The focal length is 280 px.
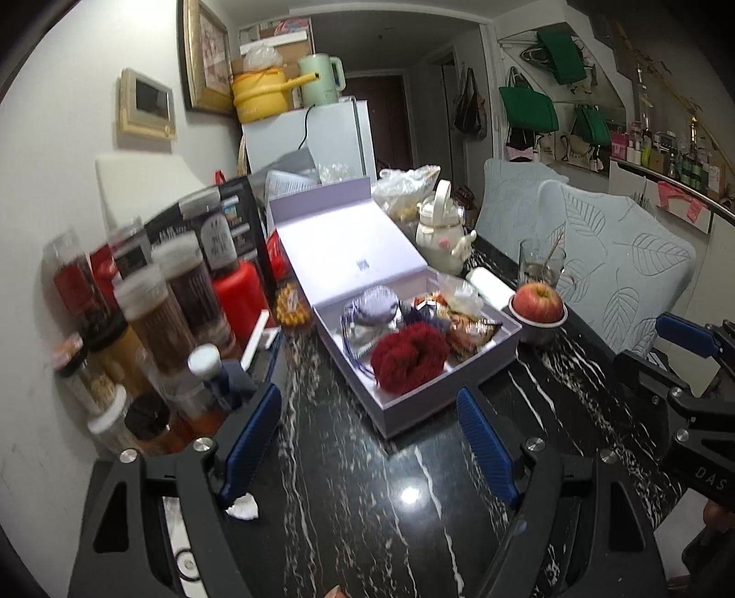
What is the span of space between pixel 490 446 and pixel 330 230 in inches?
19.87

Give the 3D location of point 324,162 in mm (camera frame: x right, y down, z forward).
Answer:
(-167, -593, 1009)

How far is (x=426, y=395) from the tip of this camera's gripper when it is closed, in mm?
184

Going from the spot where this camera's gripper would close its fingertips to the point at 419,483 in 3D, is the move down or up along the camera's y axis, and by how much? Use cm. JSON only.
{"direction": "down", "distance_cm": 14.3}

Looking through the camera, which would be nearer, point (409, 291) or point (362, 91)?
point (409, 291)

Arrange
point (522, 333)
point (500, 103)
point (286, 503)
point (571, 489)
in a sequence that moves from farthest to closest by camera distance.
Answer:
point (500, 103)
point (522, 333)
point (286, 503)
point (571, 489)

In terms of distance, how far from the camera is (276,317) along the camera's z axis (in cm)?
49.2

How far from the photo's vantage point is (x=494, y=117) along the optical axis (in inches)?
59.32

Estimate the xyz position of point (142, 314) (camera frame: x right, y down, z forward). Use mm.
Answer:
(-212, 4, 205)

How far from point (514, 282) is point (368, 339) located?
1.155ft

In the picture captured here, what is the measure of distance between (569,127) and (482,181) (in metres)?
1.024

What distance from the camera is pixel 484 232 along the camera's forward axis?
101.1 centimetres

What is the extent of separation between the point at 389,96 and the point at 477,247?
3594 millimetres

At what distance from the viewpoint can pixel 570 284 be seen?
521 millimetres

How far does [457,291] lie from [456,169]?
298.7cm

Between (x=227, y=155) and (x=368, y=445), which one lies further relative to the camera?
(x=227, y=155)

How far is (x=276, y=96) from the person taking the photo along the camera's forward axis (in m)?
0.802

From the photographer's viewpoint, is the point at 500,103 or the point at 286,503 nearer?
the point at 286,503

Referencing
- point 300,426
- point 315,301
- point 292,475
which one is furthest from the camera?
point 315,301

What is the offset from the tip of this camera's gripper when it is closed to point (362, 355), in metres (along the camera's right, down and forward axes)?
(-0.006, 0.029, 0.272)

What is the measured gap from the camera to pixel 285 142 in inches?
36.54

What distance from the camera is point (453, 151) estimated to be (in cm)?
269.0

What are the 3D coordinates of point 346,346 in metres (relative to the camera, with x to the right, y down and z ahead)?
(-0.028, 0.049, 0.393)

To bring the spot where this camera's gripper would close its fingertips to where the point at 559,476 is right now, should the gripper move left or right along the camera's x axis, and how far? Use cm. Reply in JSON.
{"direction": "right", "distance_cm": 5.3}

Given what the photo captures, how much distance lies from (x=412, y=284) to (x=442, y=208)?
148 millimetres

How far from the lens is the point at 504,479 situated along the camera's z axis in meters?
0.064

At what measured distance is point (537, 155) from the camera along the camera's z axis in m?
1.542
